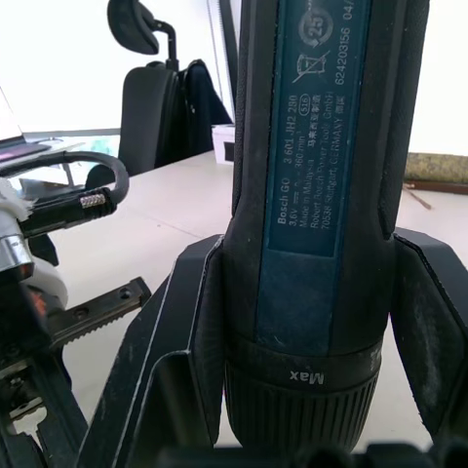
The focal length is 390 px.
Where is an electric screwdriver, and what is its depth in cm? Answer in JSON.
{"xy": [330, 67], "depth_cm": 6.5}
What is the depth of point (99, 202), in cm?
12.3
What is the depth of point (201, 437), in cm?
6.6
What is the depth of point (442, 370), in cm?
6.3
